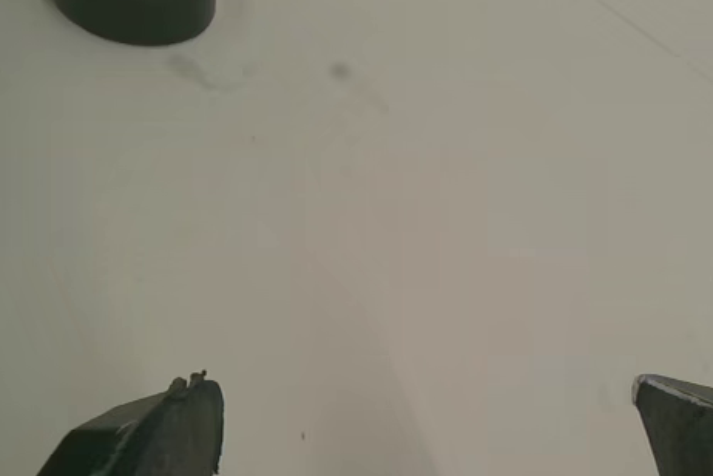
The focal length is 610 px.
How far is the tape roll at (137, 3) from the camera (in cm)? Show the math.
Actual size ≈ 4.9 cm
Opposite edges: (57, 3), (213, 3)
Apparent size = 213 - 57 = 156 px
Depth = focal length × actual size / apparent size = 610 × 4.9 / 156 = 19.2 cm
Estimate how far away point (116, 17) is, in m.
0.19
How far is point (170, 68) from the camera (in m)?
0.20
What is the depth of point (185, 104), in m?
0.19
